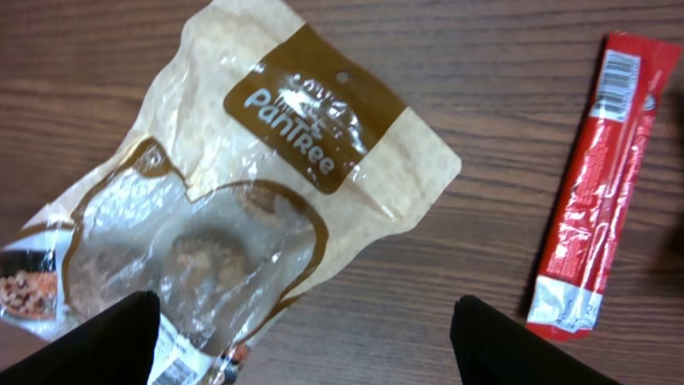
which way to nudge the arm for the brown-and-cream packet near (279, 165), left or right
Reply in plain English. Answer: Left, as far as I can tell.
